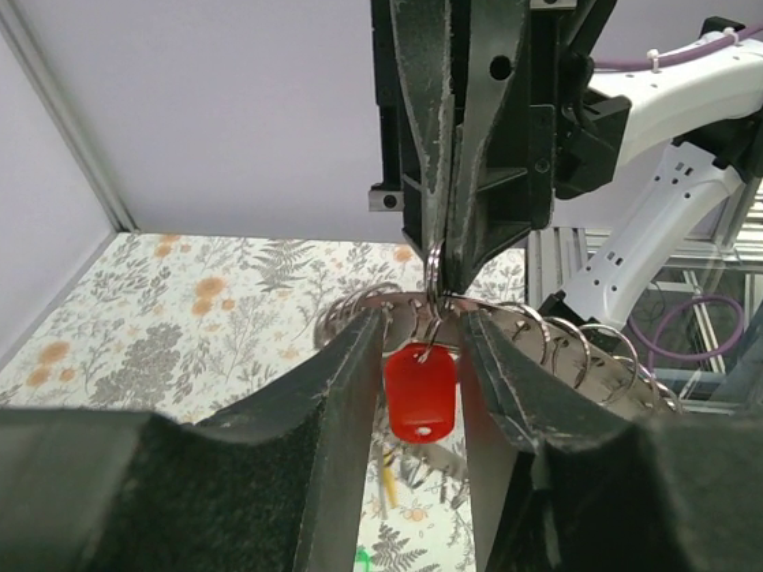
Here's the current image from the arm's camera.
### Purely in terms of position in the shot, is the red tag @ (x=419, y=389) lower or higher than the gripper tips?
lower

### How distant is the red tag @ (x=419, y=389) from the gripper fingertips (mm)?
21 mm

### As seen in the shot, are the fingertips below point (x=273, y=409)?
no

